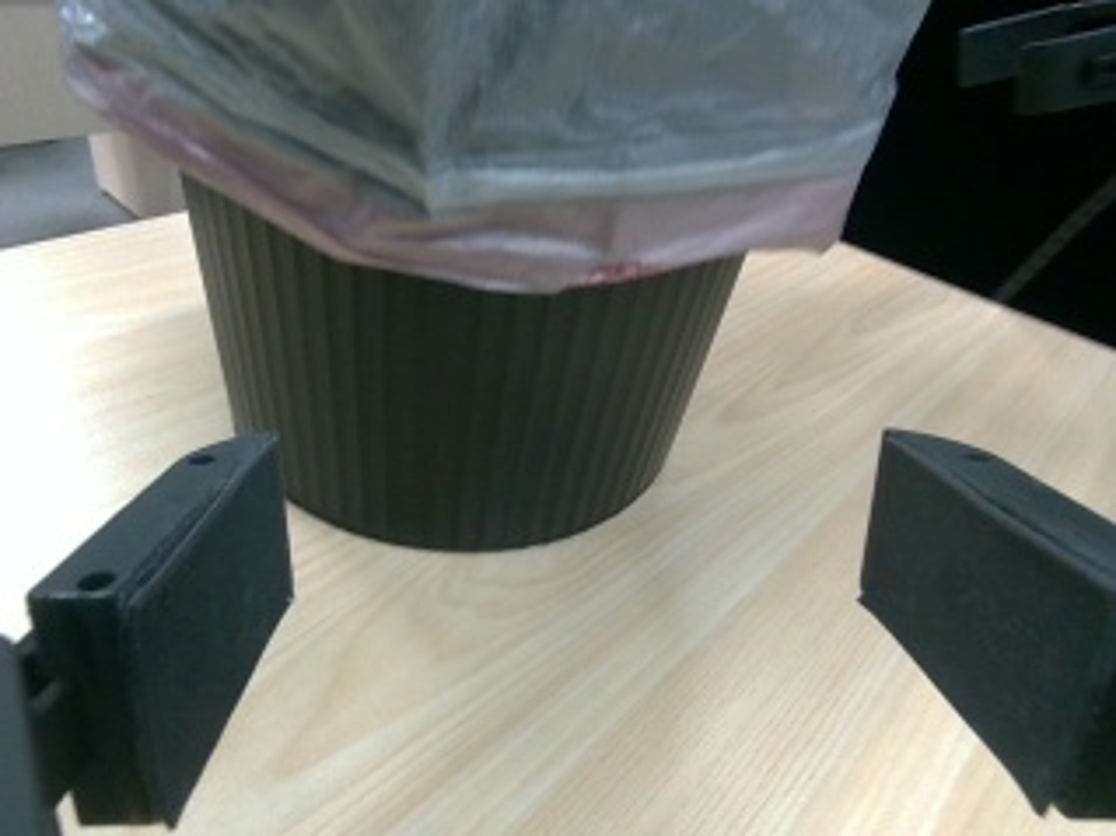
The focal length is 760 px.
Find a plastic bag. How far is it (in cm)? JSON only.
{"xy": [551, 145], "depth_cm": 17.7}
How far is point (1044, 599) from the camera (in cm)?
6.9
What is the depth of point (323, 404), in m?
0.243
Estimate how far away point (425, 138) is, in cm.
16.7
